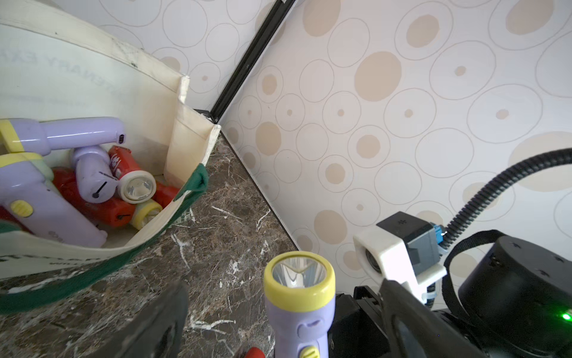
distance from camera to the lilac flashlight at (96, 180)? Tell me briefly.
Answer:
Depth: 24.7 cm.
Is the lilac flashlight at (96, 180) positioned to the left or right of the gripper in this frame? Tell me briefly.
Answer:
I'd say left.
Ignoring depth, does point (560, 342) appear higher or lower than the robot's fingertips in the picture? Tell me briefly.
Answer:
In the picture, point (560, 342) appears lower than the robot's fingertips.
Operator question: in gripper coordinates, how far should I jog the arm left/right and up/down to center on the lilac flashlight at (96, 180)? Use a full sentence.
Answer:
The gripper should go 23.1 cm to the left and 2.5 cm down.
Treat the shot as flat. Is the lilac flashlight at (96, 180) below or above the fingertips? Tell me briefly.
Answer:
In the shot, the lilac flashlight at (96, 180) is above the fingertips.
